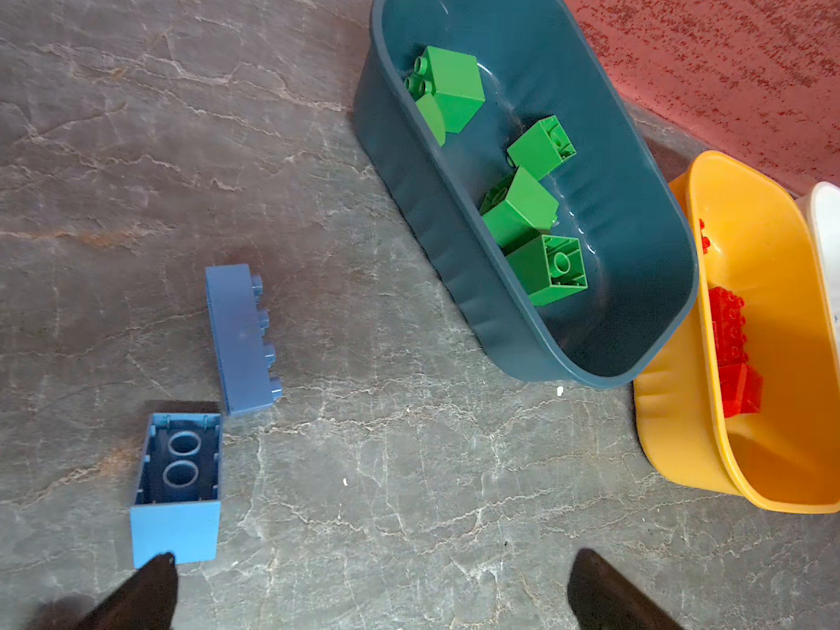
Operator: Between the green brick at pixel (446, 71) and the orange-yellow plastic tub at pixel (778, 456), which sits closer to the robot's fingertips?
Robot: the green brick
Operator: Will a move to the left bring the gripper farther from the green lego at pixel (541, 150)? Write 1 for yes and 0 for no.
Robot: 1
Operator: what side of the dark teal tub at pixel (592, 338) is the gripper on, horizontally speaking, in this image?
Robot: left
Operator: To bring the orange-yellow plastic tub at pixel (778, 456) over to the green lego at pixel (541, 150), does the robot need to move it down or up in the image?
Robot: up
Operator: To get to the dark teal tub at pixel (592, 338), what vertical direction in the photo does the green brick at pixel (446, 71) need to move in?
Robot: down
